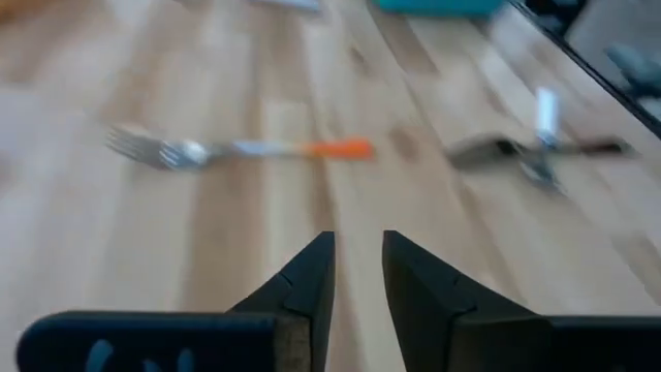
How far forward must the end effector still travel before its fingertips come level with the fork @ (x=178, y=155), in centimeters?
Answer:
12.3 cm
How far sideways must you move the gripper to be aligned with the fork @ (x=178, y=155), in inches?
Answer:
left 4.5 in
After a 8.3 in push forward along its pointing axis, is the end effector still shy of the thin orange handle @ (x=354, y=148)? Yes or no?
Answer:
no
